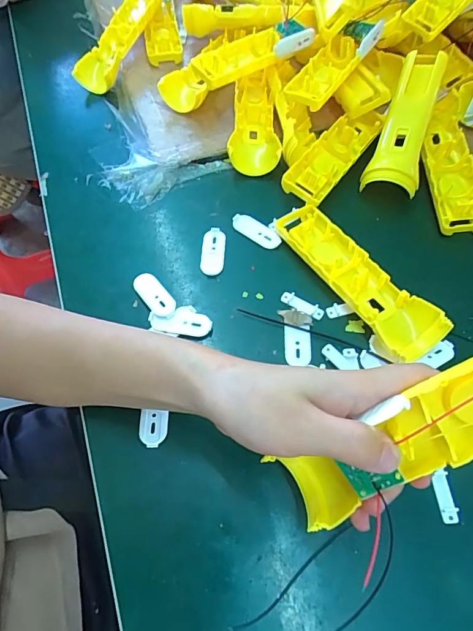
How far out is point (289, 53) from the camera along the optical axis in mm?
440

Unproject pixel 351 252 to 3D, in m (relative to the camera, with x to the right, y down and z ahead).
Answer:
(0.099, -0.055, 0.357)

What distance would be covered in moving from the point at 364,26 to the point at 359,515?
1.520ft

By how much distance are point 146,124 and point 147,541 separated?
0.401 meters

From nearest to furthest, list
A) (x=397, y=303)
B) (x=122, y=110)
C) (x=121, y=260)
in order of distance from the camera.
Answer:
(x=397, y=303) → (x=121, y=260) → (x=122, y=110)

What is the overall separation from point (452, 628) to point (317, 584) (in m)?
0.079

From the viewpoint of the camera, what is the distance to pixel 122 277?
1.186 ft

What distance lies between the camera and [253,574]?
25.8cm

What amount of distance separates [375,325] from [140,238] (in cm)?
22.1

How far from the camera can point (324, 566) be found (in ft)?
0.846

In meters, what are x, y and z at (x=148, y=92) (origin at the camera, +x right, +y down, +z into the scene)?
(-0.100, -0.255, 0.473)

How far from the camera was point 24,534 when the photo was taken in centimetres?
31.6

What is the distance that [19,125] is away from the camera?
2.331ft

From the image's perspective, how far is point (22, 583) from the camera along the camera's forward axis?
12.14 inches

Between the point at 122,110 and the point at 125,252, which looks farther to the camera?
the point at 122,110

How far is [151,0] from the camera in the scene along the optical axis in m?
0.498

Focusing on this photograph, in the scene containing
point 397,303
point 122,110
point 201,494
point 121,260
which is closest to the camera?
point 201,494

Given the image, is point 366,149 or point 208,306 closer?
point 208,306

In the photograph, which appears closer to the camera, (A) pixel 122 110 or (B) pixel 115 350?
(B) pixel 115 350

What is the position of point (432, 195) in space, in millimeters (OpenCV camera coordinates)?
(181, -111, 383)

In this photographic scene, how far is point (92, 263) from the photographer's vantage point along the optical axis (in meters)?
0.373

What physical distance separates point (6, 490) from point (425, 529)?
1.040ft

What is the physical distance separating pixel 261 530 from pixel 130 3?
1.928 ft
